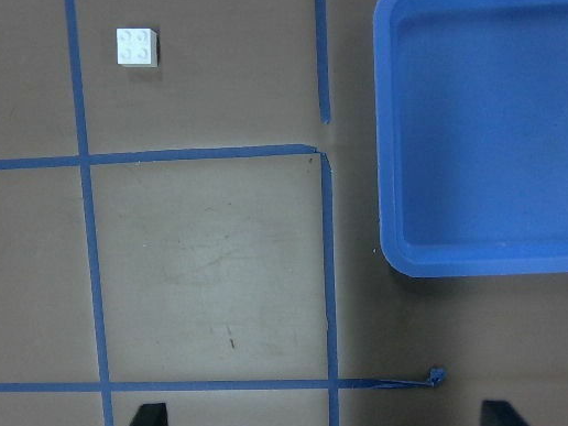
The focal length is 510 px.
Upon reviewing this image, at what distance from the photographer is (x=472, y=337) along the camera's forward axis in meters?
0.503

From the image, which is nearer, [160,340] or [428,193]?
[428,193]

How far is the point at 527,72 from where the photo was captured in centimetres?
47.1

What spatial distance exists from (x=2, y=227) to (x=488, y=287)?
1.620ft

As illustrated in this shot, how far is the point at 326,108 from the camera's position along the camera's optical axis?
48.9 cm

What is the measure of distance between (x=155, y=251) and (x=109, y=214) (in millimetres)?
60

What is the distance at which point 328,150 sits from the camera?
1.620 feet

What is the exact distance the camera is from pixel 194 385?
1.741 feet

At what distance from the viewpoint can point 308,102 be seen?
490 millimetres

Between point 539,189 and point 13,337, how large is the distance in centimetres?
55.4

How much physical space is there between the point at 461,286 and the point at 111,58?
40.7cm

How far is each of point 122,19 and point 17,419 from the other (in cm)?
43.7

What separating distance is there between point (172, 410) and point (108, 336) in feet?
0.338

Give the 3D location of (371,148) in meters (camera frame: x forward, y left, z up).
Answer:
(0.490, -0.084, 0.062)

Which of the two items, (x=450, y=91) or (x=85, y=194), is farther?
(x=85, y=194)

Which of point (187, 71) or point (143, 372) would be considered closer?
point (187, 71)

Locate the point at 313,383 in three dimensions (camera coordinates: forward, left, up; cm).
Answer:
(52.1, -3.0, -17.6)

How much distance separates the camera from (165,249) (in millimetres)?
517

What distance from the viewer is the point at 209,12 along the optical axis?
488 mm

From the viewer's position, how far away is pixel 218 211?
1.668 feet

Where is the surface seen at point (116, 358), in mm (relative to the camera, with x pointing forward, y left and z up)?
(534, 176, -153)
